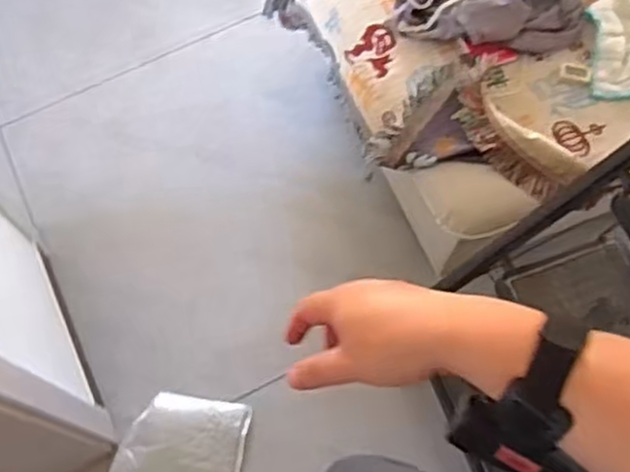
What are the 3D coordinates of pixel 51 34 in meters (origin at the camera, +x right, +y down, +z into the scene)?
(-0.682, -0.520, 1.793)

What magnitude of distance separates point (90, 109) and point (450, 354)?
1.38 metres

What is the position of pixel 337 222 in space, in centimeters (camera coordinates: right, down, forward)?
(4.6, -3.0, 156.7)

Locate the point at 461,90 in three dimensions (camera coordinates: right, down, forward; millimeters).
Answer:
(231, -233, 1175)

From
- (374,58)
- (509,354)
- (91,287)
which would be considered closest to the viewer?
(509,354)

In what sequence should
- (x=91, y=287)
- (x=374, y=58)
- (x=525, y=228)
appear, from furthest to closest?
1. (x=91, y=287)
2. (x=374, y=58)
3. (x=525, y=228)

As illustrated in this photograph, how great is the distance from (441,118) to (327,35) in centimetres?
28.4

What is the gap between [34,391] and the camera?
100.2 centimetres

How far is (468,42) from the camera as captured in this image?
3.973 ft

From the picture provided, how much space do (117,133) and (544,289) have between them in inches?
38.96

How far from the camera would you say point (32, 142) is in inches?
63.75

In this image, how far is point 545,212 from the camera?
1057 millimetres

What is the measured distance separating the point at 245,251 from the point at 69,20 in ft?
2.63

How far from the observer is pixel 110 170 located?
1.60 m

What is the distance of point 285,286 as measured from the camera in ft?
5.10

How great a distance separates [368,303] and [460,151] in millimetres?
770

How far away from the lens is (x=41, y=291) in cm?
130.7

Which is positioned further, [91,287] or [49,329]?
[91,287]

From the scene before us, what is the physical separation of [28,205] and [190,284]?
40.0cm

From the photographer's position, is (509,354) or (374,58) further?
(374,58)

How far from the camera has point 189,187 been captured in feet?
5.28

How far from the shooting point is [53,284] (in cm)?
149.0

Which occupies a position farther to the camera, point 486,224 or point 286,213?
point 286,213
